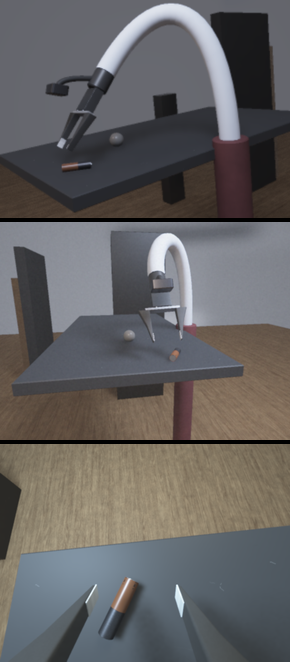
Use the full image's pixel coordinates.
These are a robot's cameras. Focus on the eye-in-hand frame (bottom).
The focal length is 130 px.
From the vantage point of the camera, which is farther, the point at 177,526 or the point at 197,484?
the point at 197,484

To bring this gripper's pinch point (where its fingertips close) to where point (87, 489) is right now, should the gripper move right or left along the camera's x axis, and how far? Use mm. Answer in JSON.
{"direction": "left", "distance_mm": 584}

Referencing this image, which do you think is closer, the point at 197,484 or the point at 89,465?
the point at 197,484

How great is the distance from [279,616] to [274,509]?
1.505m

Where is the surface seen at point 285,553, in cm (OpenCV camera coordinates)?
(17.6, 0.1, 16.8)

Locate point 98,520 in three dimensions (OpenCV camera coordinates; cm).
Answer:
(-43.9, -31.1, 127.2)

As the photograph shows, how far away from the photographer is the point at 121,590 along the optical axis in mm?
151

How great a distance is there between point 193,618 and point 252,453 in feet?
6.546

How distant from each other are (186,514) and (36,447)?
6.477ft

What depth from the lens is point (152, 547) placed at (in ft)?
0.597

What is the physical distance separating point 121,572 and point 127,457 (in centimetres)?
169.8

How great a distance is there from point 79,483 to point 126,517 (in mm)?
669

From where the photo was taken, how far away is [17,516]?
1346 mm

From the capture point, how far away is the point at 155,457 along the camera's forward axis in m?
1.455

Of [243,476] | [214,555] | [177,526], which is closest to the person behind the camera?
[214,555]

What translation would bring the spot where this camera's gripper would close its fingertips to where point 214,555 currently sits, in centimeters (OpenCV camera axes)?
(9.7, -3.0, 5.6)

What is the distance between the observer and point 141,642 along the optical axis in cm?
15.0

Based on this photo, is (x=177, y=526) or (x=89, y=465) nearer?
(x=177, y=526)

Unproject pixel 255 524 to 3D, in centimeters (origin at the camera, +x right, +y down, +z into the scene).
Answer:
(95.2, -24.3, 115.7)

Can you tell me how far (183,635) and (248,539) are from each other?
14.6 cm

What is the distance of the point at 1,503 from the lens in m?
1.225

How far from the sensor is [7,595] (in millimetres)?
1117

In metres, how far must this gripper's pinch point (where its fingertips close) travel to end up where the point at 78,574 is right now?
0.101

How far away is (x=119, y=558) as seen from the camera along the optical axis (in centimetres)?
18.1

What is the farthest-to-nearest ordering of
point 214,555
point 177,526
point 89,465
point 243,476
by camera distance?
point 89,465
point 243,476
point 177,526
point 214,555

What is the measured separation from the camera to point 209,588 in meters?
0.162
